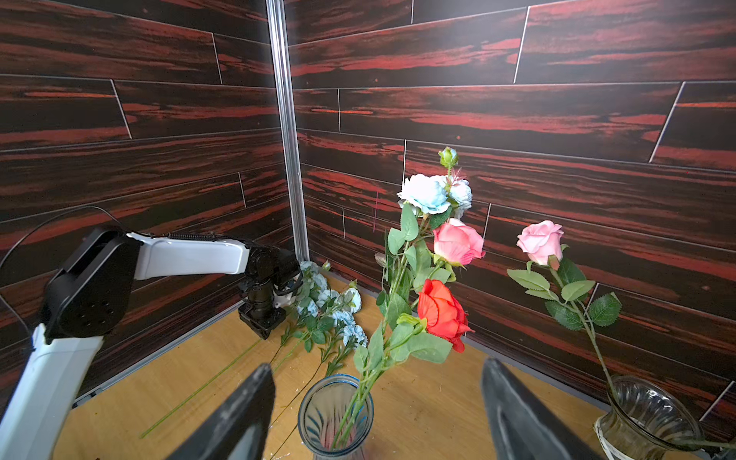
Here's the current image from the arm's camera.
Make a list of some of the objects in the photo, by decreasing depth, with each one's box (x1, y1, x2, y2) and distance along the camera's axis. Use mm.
- light blue flower: [342, 288, 361, 314], 796 mm
- light blue flower: [331, 310, 356, 327], 735 mm
- light blue flower: [343, 325, 368, 347], 699 mm
- light blue flower: [449, 179, 473, 219], 382 mm
- clear glass vase: [297, 375, 374, 460], 379 mm
- clear glass vase: [596, 376, 703, 460], 363 mm
- pink rose: [517, 220, 564, 266], 355 mm
- light blue flower: [397, 174, 450, 214], 342 mm
- pink rose: [434, 218, 485, 265], 328 mm
- red rose: [417, 279, 475, 353], 304 mm

